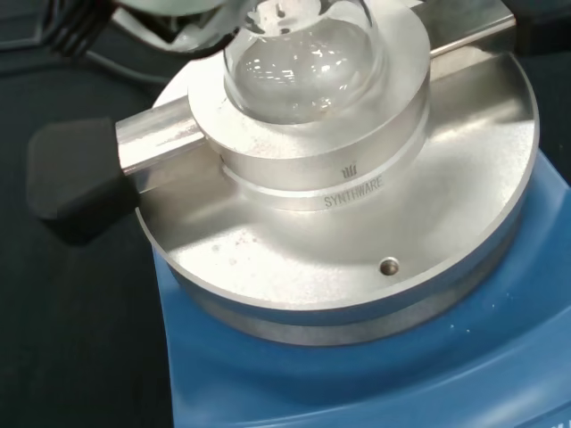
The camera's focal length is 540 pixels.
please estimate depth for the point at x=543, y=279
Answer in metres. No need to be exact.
0.18 metres
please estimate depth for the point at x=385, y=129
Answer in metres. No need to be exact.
0.16 metres
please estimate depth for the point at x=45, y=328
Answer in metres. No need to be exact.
0.27 metres
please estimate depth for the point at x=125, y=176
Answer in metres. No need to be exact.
0.17 metres
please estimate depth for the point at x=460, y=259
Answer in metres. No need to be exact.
0.16 metres
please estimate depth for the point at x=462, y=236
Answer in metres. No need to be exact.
0.16 metres
